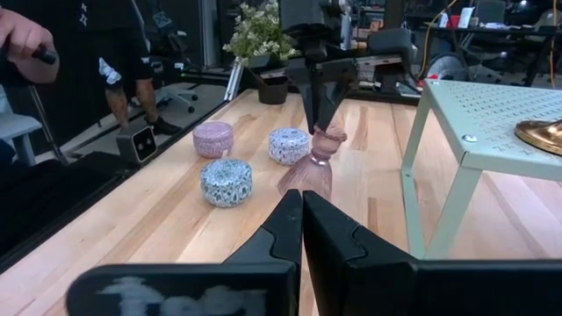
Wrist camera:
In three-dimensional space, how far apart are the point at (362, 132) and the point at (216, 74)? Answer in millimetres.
488 mm
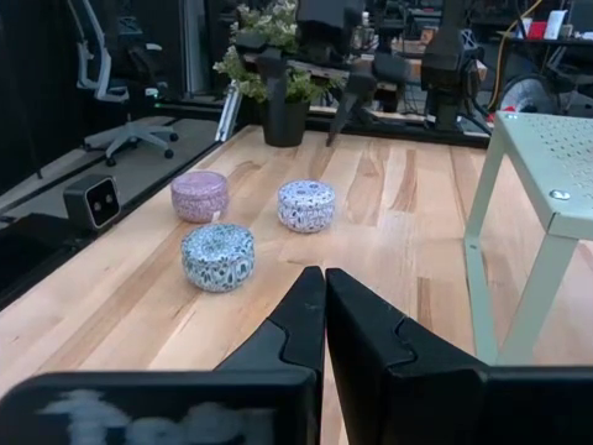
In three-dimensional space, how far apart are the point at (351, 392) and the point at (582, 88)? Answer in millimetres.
4567 mm
